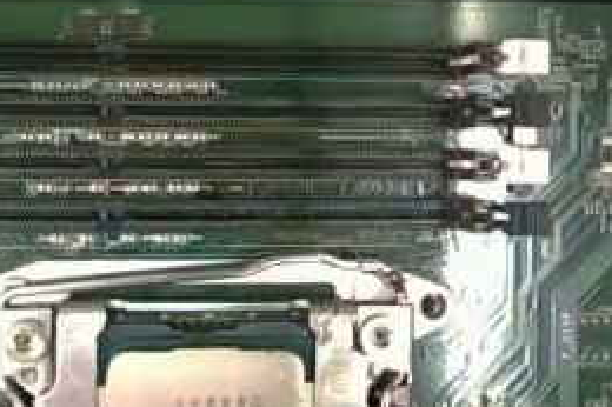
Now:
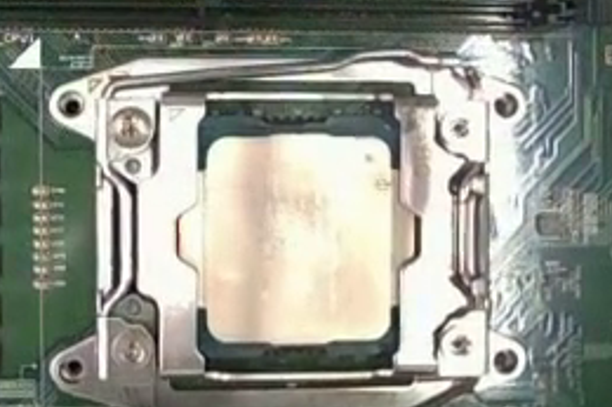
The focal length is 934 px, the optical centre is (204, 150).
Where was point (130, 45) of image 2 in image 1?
[29, 246]
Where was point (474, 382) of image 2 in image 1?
out of view
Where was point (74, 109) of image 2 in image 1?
out of view
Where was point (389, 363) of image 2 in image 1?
out of view
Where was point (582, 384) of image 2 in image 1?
out of view
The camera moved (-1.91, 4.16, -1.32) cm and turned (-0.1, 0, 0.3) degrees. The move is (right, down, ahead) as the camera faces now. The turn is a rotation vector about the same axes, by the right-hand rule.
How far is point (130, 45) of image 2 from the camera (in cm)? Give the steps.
In image 1: (29, 246)
Lens distortion: small
Corrected for the turn = (29, 246) rotated by (0.1, 0, -0.3) degrees = (30, 245)
Shift in y = 245 − 45 = 200 px
Pixels from centre = 245 − 150 = 95 px
Depth = (focal length × move down − pixels from centre × move ahead) / shift = (934 × 4.16 − 95 × (-1.32)) / 200 = (3885.44 − (-125.4)) / 200 = 4010.84 / 200 = 20.1 cm
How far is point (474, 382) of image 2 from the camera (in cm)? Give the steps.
In image 1: out of view, so can't triangulate
Depth ≈ 20.3 cm
